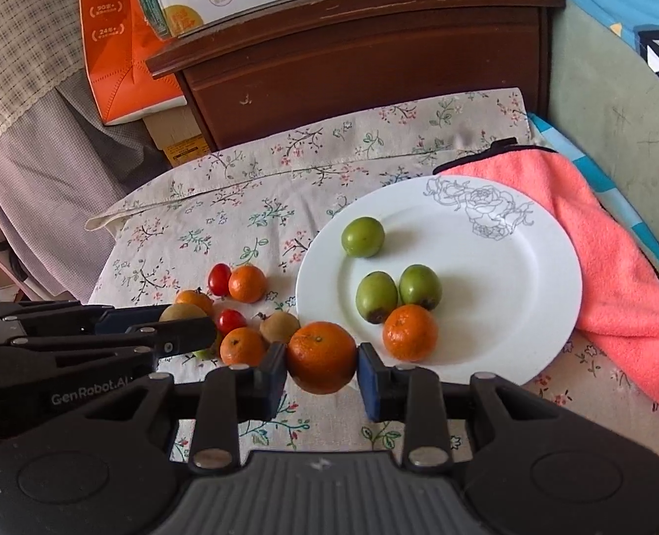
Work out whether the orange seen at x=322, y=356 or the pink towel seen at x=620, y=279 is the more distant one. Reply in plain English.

Checking the orange seen at x=322, y=356 against the pink towel seen at x=620, y=279, the farther from the camera turns out to be the pink towel.

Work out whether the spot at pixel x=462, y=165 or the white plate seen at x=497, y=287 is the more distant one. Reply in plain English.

Checking the spot at pixel x=462, y=165 against the white plate seen at x=497, y=287, the farther from the camera turns out to be the spot at pixel x=462, y=165.

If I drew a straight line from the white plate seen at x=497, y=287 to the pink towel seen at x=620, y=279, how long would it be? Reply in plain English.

The direct distance between the white plate seen at x=497, y=287 and the pink towel seen at x=620, y=279 works out to 0.095 metres.

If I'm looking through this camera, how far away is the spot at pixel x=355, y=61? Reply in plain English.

The estimated depth of the spot at pixel x=355, y=61 from the camera is 0.360 metres.

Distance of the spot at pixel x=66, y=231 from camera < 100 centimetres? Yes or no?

yes

